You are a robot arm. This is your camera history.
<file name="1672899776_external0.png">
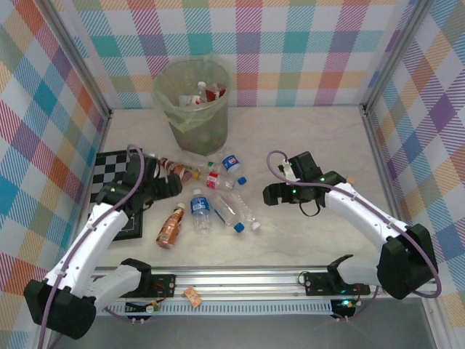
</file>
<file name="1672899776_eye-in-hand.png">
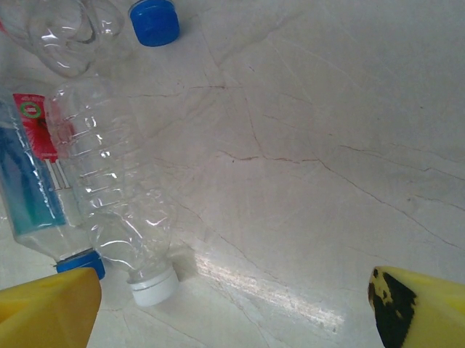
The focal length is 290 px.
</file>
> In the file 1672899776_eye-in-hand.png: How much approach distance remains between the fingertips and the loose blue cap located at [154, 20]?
0.139 meters.
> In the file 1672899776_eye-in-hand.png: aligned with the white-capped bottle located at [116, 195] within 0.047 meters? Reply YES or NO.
NO.
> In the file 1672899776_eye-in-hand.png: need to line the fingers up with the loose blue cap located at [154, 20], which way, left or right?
Left.
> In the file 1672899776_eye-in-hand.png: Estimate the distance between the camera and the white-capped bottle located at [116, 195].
0.185 meters.
